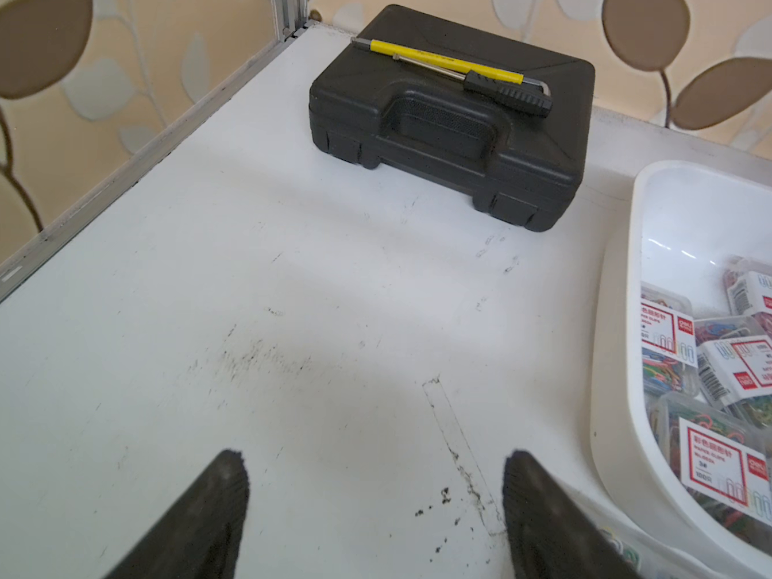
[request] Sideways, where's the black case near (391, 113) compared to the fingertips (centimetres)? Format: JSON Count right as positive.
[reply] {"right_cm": 1.3}
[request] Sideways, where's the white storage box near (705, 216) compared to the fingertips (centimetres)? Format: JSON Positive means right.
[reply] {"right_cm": 25.4}
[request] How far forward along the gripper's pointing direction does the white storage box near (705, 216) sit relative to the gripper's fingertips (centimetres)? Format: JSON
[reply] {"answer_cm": 21.4}
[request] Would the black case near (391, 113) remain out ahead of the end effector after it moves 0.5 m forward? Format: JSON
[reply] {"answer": false}
